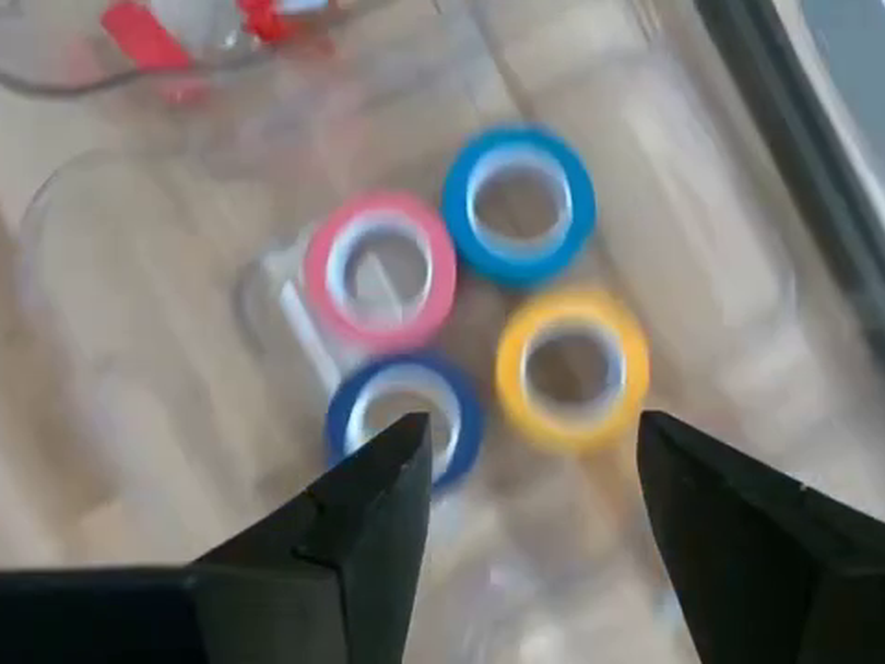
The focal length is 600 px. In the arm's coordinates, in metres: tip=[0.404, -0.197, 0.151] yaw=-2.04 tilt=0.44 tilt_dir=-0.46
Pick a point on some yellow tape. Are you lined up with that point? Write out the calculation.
Yellow tape: pixel (563, 432)
Going straight down, the gripper lands at: (512, 403)
Gap right in the picture ≈ 0.020 m
Gap up in the picture ≈ -0.012 m
Picture right, in the arm's axes = (cos(yaw), sin(yaw)) = (cos(-2.04), sin(-2.04)) = (-0.452, -0.892)
Picture up, in the arm's axes = (-sin(yaw), cos(yaw)) = (0.892, -0.452)
Move = gap right × picture right + gap up × picture up = 0.020 × (-0.452, -0.892) + (-0.012) × (0.892, -0.452) = (-0.020, -0.012) m
Target = tip + move = (0.404, -0.197) + (-0.020, -0.012) = (0.384, -0.209) m
Length of the move = √((-0.020)² + (-0.012)²) = 0.023 m
Lined up (within 0.02 m)? 0.023 ≥ 0.02, so no
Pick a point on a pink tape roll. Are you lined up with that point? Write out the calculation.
Pink tape roll: pixel (378, 213)
Going straight down, the gripper lands at: (512, 403)
Gap right in the picture ≈ -0.054 m
Gap up in the picture ≈ 0.076 m
Picture right, in the arm's axes = (cos(yaw), sin(yaw)) = (cos(-2.04), sin(-2.04)) = (-0.452, -0.892)
Picture up, in the arm's axes = (-sin(yaw), cos(yaw)) = (0.892, -0.452)
Move = gap right × picture right + gap up × picture up = -0.054 × (-0.452, -0.892) + 0.076 × (0.892, -0.452) = (0.092, 0.014) m
Target = tip + move = (0.404, -0.197) + (0.092, 0.014) = (0.496, -0.183) m
Length of the move = √(0.092² + 0.014²) = 0.093 m
Lined up (within 0.02 m)? 0.093 ≥ 0.02, so no
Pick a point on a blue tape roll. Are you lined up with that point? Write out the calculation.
Blue tape roll: pixel (519, 264)
Going straight down, the gripper lands at: (512, 403)
Gap right in the picture ≈ 0.002 m
Gap up in the picture ≈ 0.055 m
Picture right, in the arm's axes = (cos(yaw), sin(yaw)) = (cos(-2.04), sin(-2.04)) = (-0.452, -0.892)
Picture up, in the arm's axes = (-sin(yaw), cos(yaw)) = (0.892, -0.452)
Move = gap right × picture right + gap up × picture up = 0.002 × (-0.452, -0.892) + 0.055 × (0.892, -0.452) = (0.048, -0.027) m
Target = tip + move = (0.404, -0.197) + (0.048, -0.027) = (0.452, -0.224) m
Length of the move = √(0.048² + (-0.027)²) = 0.055 m
Lined up (within 0.02 m)? 0.055 ≥ 0.02, so no
